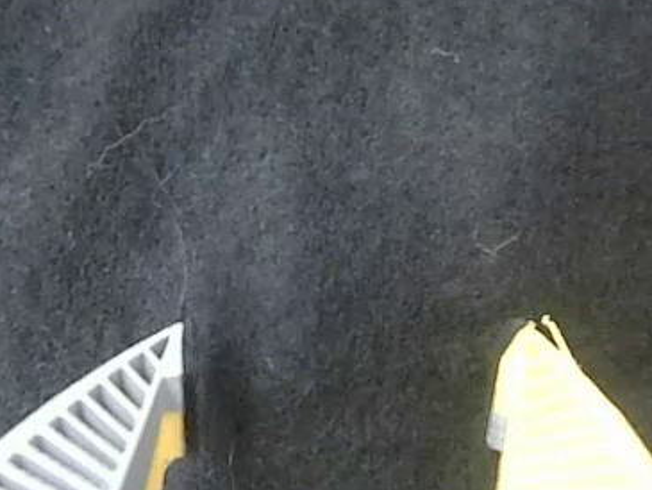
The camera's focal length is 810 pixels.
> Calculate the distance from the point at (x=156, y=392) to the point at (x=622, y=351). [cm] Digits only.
7.5
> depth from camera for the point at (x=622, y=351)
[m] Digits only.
0.135
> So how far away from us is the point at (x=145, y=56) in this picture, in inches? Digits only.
5.1
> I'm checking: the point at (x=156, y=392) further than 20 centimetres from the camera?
no
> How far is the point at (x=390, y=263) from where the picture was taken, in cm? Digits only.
13.3
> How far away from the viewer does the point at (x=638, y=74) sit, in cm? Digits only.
13.2
